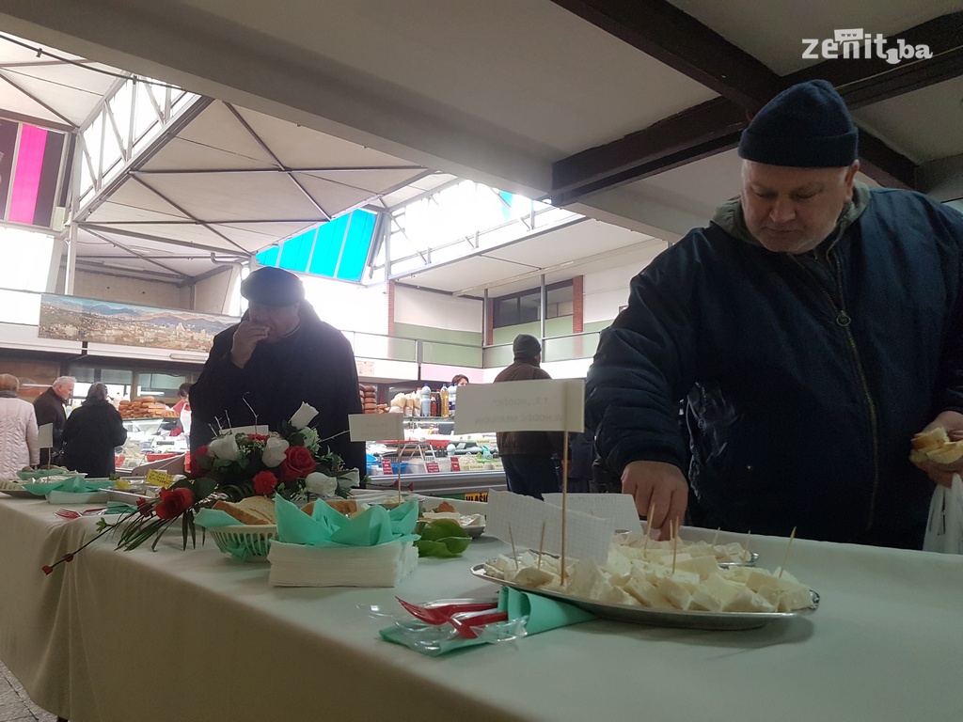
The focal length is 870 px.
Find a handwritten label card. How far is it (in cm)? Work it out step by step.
Pixel: (522, 406)
Edge pixels: (458, 410), (584, 402)
Span in the image = sqrt((584 - 458)^2 + (410 - 402)^2) = 126 px
True span: about 15.3 cm
Depth = focal length * true span / span in the image = 870 * 15.3 / 126 = 105.6 cm
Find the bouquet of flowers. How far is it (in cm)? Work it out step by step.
Pixel: (228, 481)
Edge pixels: (43, 568), (321, 441)
Span in the image = sqrt((321 - 43)^2 + (568 - 441)^2) = 306 px
True span: about 60.2 cm
Depth = focal length * true span / span in the image = 870 * 60.2 / 306 = 171.2 cm
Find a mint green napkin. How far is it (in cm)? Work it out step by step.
Pixel: (509, 604)
Edge pixels: (386, 640), (593, 615)
Span in the image = sqrt((593 - 386)^2 + (640 - 615)^2) = 209 px
True span: about 22.4 cm
Depth = focal length * true span / span in the image = 870 * 22.4 / 209 = 93.2 cm
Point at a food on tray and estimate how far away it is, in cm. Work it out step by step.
Pixel: (657, 582)
Edge pixels: (484, 567), (811, 596)
Span in the image = sqrt((811 - 484)^2 + (596 - 567)^2) = 328 px
True span: about 36.9 cm
Depth = focal length * true span / span in the image = 870 * 36.9 / 328 = 97.9 cm
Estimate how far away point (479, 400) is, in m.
1.094
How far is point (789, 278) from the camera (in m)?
1.602
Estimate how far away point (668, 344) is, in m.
1.583
